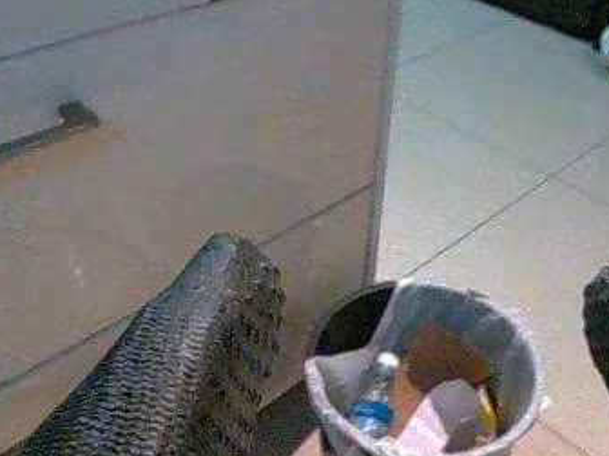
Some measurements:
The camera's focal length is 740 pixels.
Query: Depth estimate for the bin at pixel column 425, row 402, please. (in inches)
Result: 32.1
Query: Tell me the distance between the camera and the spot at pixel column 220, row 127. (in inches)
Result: 24.0
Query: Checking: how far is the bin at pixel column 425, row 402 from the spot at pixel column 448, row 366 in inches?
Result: 1.9
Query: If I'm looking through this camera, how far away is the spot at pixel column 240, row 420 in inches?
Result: 3.3
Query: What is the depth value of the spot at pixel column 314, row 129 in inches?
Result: 27.3
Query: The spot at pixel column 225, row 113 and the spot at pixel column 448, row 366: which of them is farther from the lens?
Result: spot at pixel column 448, row 366
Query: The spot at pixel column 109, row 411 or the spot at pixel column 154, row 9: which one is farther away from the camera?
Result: spot at pixel column 154, row 9
